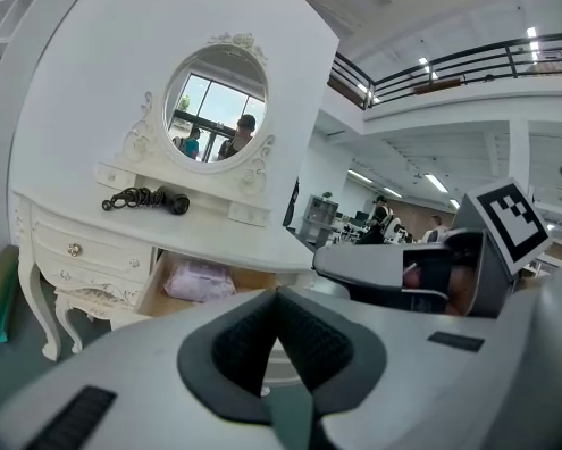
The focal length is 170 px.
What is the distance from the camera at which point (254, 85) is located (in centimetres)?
63.6

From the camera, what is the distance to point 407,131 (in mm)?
1970

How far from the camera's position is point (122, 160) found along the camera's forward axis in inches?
20.16

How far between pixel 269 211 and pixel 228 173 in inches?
9.81

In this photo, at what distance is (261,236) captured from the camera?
609mm

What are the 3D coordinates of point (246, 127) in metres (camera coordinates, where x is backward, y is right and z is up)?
(-0.696, -0.157, 0.445)

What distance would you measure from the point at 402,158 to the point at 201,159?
436.3 cm

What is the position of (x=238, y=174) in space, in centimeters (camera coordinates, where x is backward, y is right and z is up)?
(-72.0, -18.7, 22.3)

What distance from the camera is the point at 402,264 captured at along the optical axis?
9.9 centimetres

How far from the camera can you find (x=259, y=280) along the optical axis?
19.68 inches

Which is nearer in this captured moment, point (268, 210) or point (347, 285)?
point (347, 285)

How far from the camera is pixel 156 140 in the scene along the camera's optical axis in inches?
21.66

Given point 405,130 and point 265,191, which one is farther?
point 405,130

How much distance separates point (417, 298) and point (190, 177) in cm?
77.4

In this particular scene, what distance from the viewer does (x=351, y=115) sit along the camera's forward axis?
8.100 ft

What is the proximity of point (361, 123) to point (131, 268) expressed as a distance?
349.9 centimetres

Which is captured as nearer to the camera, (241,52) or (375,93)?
(241,52)
